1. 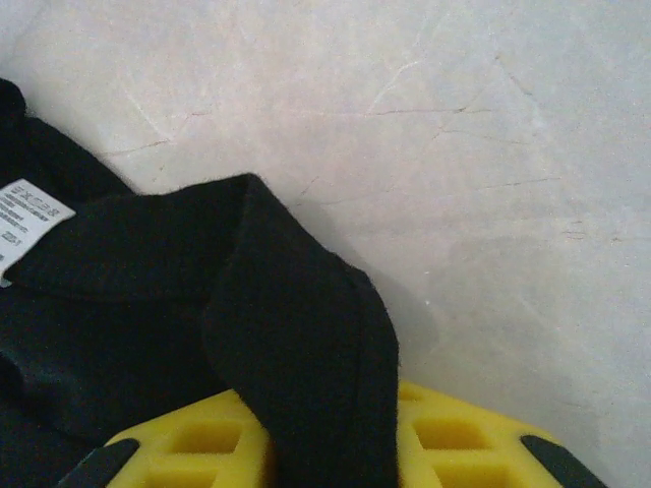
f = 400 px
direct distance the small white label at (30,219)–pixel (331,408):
0.111 m
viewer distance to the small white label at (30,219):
0.121 m
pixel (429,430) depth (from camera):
0.072 m
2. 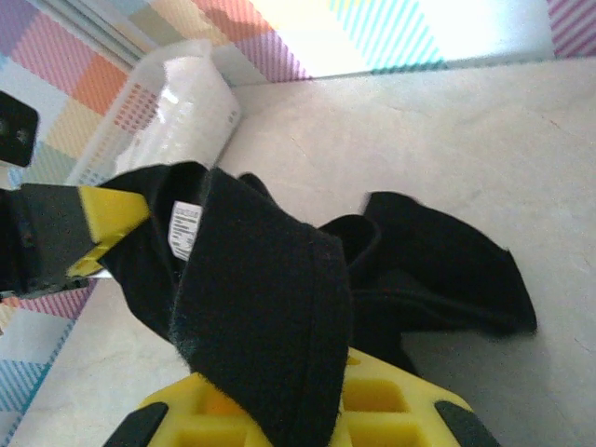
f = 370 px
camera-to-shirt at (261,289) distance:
0.064 m
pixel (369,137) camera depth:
0.361 m
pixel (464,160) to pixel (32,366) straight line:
0.745 m
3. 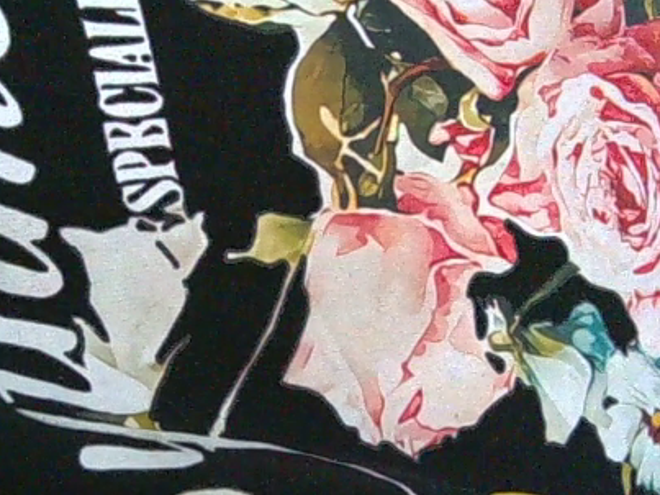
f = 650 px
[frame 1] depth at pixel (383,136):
0.104 m
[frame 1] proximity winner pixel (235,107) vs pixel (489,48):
pixel (489,48)
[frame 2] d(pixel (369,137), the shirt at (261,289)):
0.323 m
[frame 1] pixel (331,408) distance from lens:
0.068 m
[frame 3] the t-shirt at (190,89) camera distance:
0.107 m
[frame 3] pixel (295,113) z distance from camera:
0.117 m
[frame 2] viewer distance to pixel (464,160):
0.288 m
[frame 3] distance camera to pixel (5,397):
0.082 m
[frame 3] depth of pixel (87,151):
0.096 m
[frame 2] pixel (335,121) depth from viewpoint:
0.402 m
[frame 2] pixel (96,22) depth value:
0.573 m
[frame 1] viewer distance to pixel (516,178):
0.092 m
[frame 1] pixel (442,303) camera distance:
0.095 m
